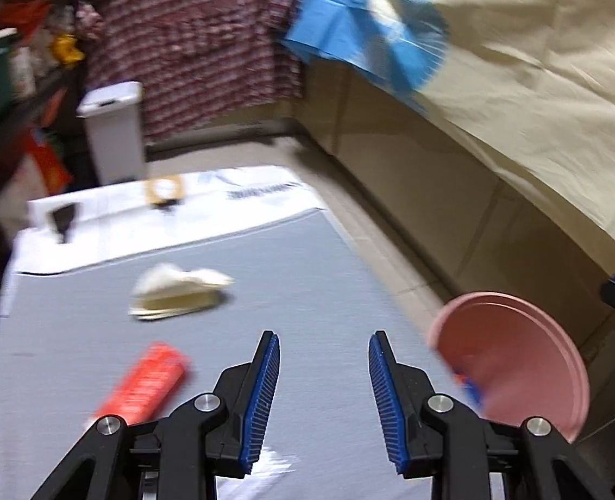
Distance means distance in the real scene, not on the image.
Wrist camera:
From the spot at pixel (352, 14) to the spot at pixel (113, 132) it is 0.758 meters.
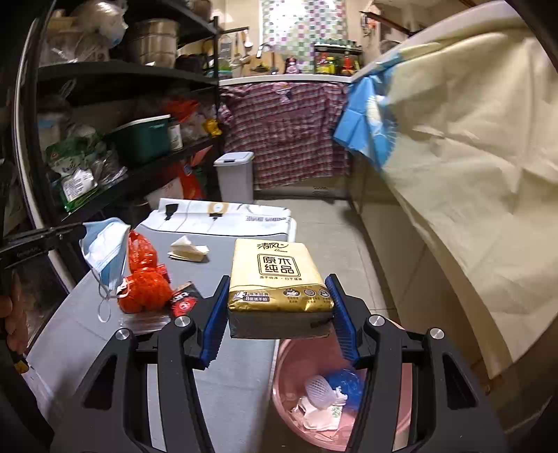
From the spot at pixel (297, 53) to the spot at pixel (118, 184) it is 1.737 meters.
